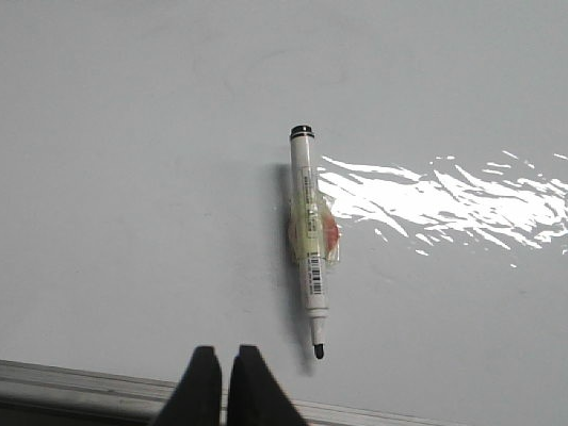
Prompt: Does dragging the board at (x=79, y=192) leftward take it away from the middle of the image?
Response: Yes.

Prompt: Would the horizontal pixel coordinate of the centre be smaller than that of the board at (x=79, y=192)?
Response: No.

